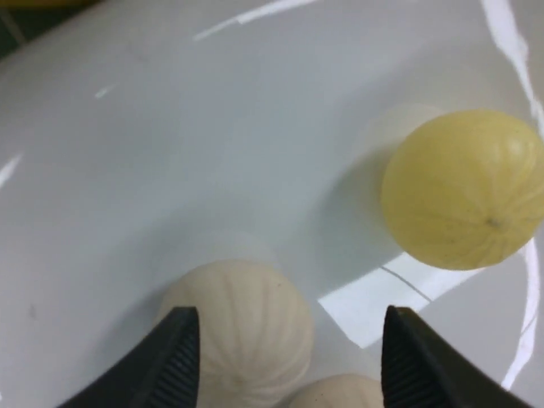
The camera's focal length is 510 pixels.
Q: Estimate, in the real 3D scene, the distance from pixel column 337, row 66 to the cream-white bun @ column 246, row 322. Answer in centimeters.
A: 8.7 centimeters.
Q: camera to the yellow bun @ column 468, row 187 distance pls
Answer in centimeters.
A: 15.0 centimeters.
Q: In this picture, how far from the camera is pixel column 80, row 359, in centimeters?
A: 17.5 centimeters.
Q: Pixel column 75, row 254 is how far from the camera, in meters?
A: 0.165 meters.
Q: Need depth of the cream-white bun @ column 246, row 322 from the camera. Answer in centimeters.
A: 14.7 centimeters.
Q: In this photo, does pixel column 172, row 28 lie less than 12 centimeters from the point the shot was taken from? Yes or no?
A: No.
